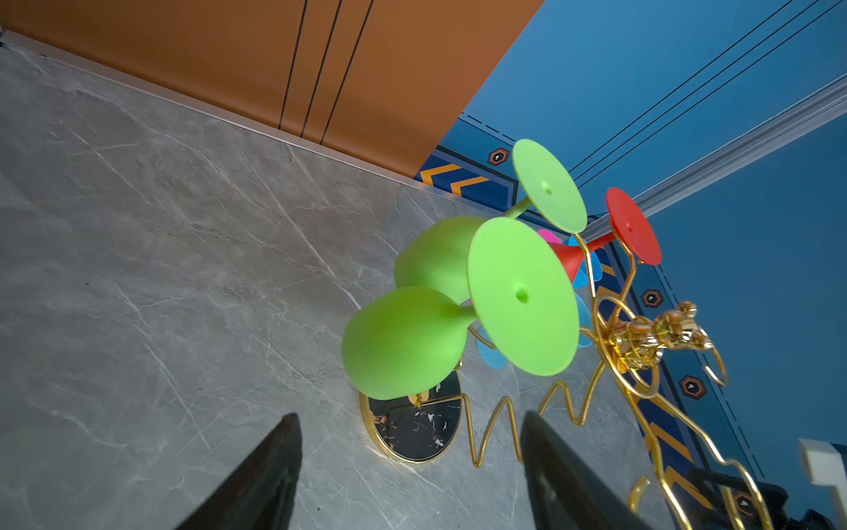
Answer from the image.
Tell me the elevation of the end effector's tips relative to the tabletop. 30.3 cm
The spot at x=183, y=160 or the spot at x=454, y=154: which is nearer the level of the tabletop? the spot at x=183, y=160
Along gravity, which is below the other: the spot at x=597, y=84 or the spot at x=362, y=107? the spot at x=362, y=107
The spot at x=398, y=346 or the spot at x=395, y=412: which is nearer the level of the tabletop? the spot at x=395, y=412
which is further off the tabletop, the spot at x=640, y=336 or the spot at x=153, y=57 the spot at x=640, y=336
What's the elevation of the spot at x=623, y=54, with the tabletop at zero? 34.6 cm
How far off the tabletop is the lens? 39.6 cm
